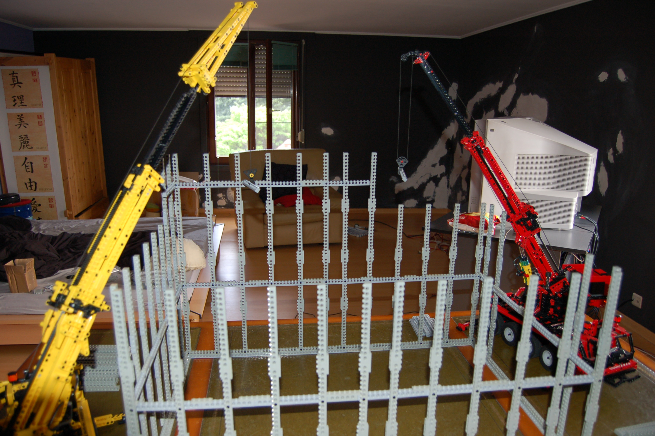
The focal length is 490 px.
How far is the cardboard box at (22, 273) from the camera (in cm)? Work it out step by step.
Edge pixels: (20, 258), (20, 292)
Real size ≈ 17.9 cm
Apparent size = 292 − 258 = 34 px
Depth = focal length × real size / apparent size = 490 × 17.9 / 34 = 258.0 cm
